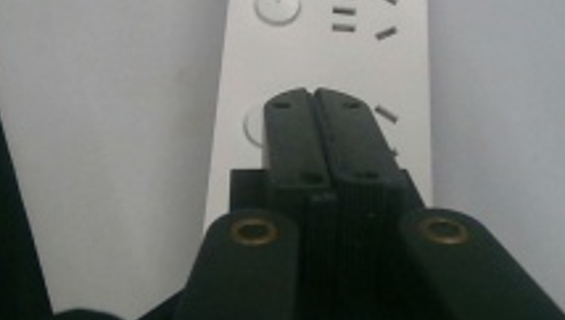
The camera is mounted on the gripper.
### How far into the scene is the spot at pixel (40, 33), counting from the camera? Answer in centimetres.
21.1 centimetres

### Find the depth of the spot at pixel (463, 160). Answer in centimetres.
21.7 centimetres

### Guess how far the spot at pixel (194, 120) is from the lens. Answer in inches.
8.2 inches

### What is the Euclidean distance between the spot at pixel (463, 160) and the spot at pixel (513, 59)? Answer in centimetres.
4.9 centimetres

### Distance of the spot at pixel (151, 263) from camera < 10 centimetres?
no

